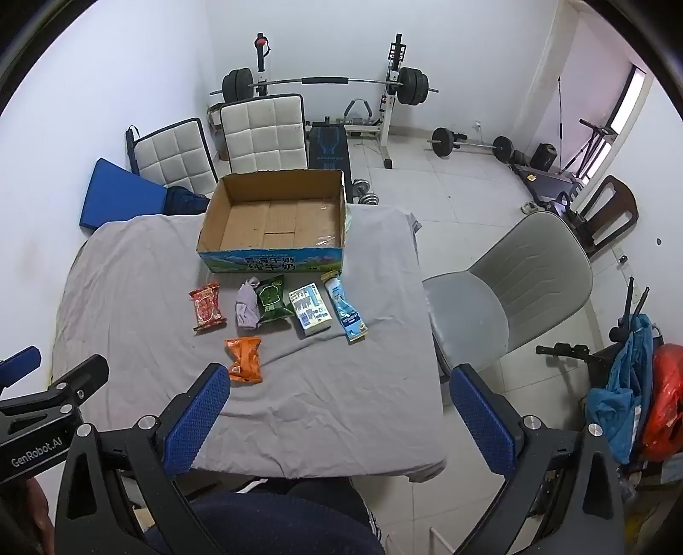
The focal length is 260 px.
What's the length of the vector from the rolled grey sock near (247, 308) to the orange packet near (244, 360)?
About 11.3 centimetres
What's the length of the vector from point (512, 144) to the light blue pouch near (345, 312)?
About 294.9 centimetres
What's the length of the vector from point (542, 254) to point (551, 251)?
About 3.7 centimetres
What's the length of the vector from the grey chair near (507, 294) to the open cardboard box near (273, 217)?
About 87.5 centimetres
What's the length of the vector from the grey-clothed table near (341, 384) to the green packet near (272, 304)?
About 21.3 centimetres
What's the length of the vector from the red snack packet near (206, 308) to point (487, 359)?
About 89.0 centimetres
